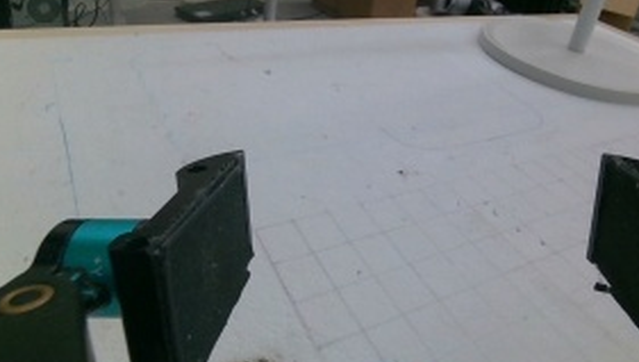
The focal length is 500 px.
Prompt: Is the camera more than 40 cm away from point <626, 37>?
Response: yes

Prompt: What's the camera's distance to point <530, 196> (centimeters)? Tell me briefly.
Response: Around 28.9 cm.

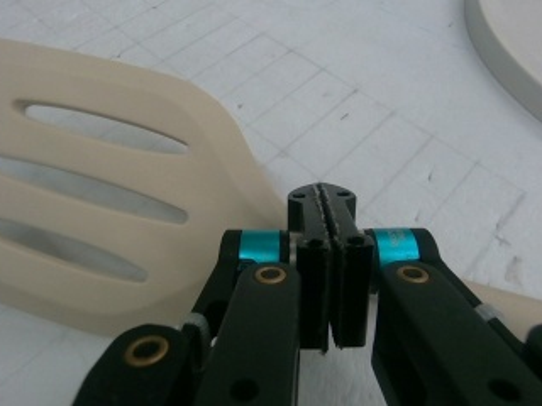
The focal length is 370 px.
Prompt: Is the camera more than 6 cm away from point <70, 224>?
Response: yes

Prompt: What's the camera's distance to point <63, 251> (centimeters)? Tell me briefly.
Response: Around 12.5 cm.

